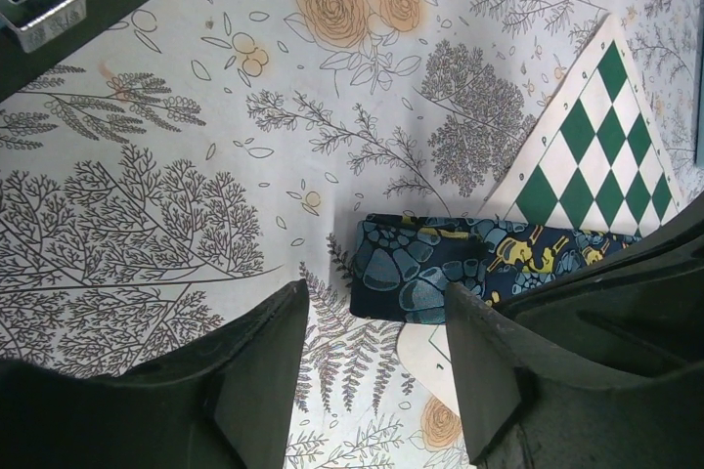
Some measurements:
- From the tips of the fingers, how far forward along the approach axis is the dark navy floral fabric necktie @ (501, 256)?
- 3.0 inches forward.
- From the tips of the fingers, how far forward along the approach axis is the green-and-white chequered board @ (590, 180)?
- 6.8 inches forward.
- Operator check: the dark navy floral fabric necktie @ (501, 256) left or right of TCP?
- Easy: right.
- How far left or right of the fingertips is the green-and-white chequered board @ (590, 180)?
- Close to 6.7 inches right.
